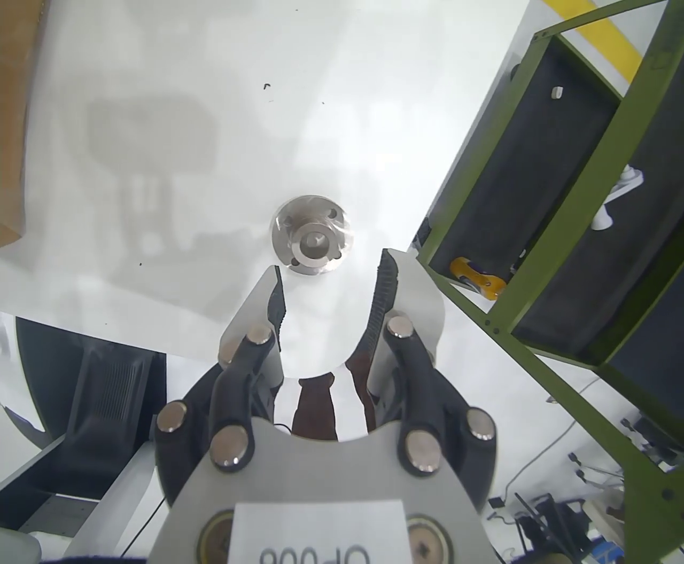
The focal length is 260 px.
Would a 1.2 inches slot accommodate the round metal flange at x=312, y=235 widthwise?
nope
